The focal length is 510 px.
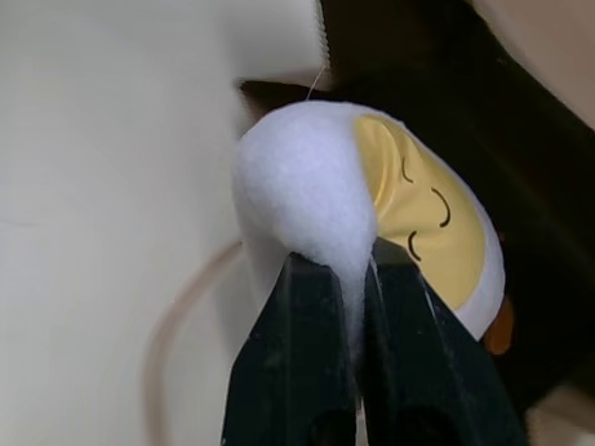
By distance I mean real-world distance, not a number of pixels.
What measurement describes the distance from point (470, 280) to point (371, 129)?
0.155 feet

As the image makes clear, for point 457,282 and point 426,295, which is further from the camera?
point 457,282

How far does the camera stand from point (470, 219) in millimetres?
135

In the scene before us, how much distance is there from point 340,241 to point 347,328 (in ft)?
0.043

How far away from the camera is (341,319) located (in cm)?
6.9

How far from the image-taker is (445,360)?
64mm

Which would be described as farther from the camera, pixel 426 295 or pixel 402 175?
pixel 402 175

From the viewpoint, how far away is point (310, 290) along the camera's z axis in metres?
0.073

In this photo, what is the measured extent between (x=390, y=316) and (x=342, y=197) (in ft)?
0.079

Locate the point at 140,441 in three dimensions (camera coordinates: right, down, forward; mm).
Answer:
(-58, 80, 188)

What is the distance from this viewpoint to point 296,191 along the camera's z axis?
8.6cm

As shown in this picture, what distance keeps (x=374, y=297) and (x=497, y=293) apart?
0.296 ft

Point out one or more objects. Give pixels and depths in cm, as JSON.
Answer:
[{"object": "white egg-like plush toy", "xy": [402, 193], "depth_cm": 11.0}]

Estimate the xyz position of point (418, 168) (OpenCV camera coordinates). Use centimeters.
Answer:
(2.9, -1.3, 12.2)

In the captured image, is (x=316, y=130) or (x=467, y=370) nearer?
(x=467, y=370)

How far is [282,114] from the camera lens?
0.108 metres

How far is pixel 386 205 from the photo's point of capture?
0.104 m

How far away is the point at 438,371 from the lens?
0.206 feet
